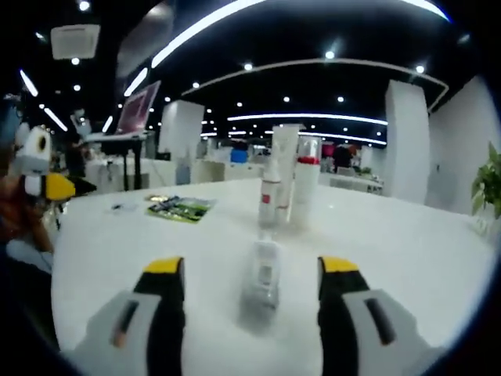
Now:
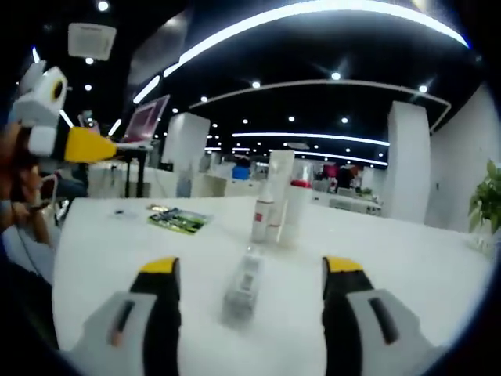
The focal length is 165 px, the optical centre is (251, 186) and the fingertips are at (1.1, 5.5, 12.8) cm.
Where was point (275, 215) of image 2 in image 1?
[283, 196]
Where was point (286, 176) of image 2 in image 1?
[292, 154]
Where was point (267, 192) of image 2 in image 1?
[273, 171]
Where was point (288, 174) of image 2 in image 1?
[293, 151]
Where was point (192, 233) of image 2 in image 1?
[195, 222]
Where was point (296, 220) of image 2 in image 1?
[307, 199]
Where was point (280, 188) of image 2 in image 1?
[287, 166]
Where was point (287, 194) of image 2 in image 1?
[294, 172]
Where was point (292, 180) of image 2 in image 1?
[298, 157]
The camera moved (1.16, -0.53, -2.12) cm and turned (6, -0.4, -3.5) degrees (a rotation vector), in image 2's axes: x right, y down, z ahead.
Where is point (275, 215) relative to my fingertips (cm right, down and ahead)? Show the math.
Same point in image 1: (283, 196)
Lens distortion: small
Without the rotation = (283, 196) rotated by (-6, 0.4, 3.5) degrees = (283, 216)
Shift in x = 283 − 275 = 8 px, too small to triangulate
Estimated depth ≈ 31.5 cm
Right of the camera = (x − centre x) × depth / focal length = (275 − 251) × 31.5 / 165 = 4.6 cm
Down from the camera = (y − centre y) × depth / focal length = (215 − 186) × 31.5 / 165 = 5.5 cm
Offset = (right, down, depth) − fingertips = (4.6, 5.5, 31.5) − (1.1, 5.5, 12.8) = (3.5, 0.0, 18.7) cm
Would the fingertips close on that exact spot? no
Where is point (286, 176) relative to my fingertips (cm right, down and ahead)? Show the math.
Same point in image 1: (292, 154)
Lens distortion: small
Without the rotation = (292, 154) rotated by (-6, 0.4, 3.5) degrees = (294, 174)
Shift in x = 294 − 286 = 8 px, too small to triangulate
Estimated depth ≈ 31.0 cm
Right of the camera ≈ 6.8 cm
Down from the camera ≈ -2.0 cm
Offset = (right, down, depth) − fingertips = (6.8, -2.0, 31.0) − (1.1, 5.5, 12.8) = (5.7, -7.5, 18.2) cm
Would the fingertips close on that exact spot? no
